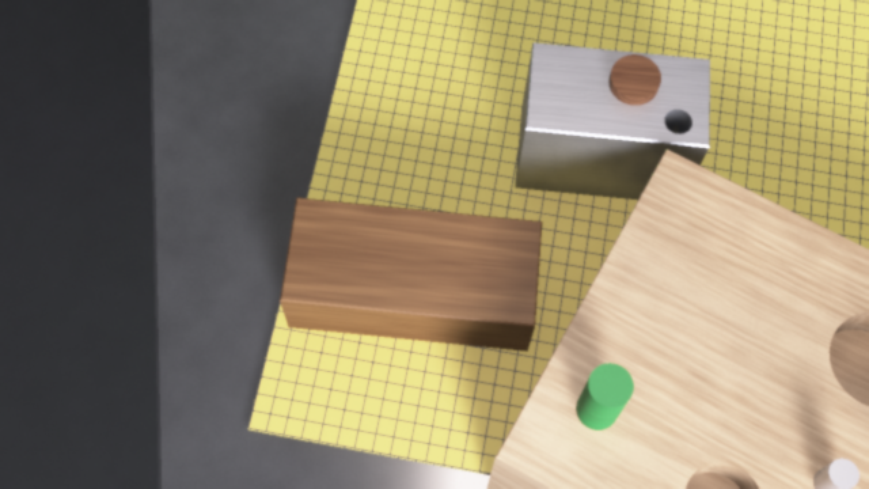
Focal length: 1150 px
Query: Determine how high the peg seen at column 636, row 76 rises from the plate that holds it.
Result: 0.7 cm
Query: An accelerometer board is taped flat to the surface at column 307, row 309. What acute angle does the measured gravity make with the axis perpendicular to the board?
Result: 88 deg
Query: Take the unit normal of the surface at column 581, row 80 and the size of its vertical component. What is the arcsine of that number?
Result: 90 deg
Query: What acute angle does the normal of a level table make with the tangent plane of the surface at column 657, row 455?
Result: 90 deg
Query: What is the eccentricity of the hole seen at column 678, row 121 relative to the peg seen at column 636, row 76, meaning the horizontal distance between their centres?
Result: 2.9 cm
